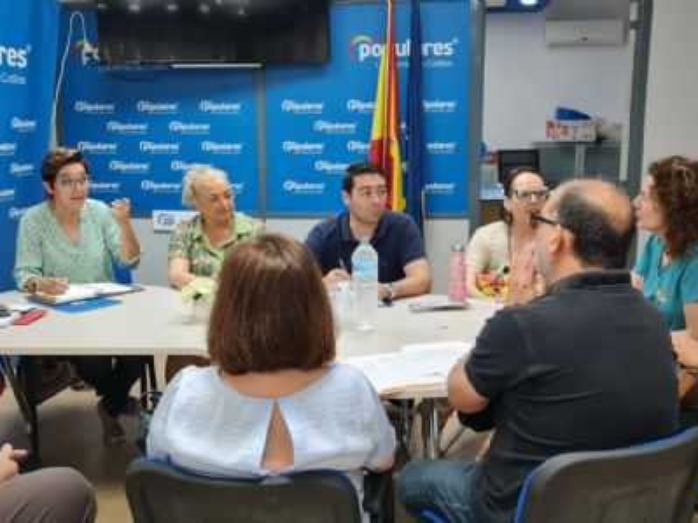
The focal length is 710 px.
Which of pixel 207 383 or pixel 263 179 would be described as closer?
pixel 207 383

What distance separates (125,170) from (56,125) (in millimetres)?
544

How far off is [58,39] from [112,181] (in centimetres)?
95

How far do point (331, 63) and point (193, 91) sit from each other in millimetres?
903

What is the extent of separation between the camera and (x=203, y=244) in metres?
3.26

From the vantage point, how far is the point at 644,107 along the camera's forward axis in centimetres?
439

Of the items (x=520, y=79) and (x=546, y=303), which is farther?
(x=520, y=79)

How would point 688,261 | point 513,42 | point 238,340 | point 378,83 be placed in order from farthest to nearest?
1. point 513,42
2. point 378,83
3. point 688,261
4. point 238,340

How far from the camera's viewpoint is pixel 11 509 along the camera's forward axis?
5.48 feet

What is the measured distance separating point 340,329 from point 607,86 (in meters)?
6.63

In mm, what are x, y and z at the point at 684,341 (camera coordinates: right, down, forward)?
(975, 234, 2115)

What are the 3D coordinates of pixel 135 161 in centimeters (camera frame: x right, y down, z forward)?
(-140, -65, 463)

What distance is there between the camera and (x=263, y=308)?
1403 millimetres

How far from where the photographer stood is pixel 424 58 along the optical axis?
4376 millimetres

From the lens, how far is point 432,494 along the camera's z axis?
5.67ft

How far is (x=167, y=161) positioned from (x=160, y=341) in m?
2.53

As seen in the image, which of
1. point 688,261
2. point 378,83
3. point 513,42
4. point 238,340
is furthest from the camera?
point 513,42

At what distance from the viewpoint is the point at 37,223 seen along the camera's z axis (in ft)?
10.5

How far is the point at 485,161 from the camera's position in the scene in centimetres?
756

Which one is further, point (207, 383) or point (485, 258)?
point (485, 258)

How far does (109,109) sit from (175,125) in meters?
0.45

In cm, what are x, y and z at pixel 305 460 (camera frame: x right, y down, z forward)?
(-8, 38, 136)

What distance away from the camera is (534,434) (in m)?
1.45
